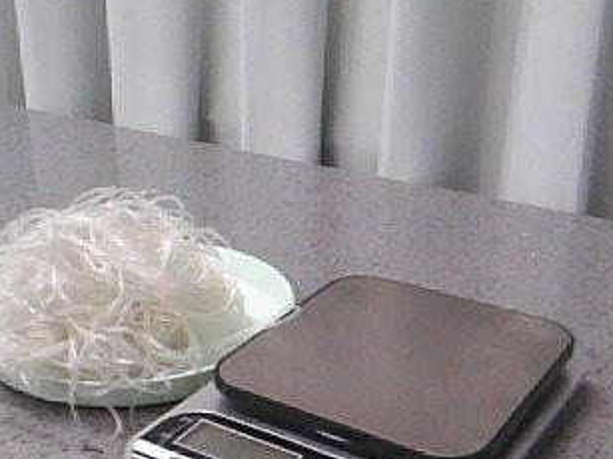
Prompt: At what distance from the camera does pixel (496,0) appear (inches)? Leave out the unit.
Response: 31.7

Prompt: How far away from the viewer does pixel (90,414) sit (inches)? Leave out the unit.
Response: 19.1

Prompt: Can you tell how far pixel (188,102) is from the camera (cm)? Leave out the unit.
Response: 97.4

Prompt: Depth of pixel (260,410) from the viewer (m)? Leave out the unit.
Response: 0.440

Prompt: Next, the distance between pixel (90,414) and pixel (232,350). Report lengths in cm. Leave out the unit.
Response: 8.0

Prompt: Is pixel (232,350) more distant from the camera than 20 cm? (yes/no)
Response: Yes.

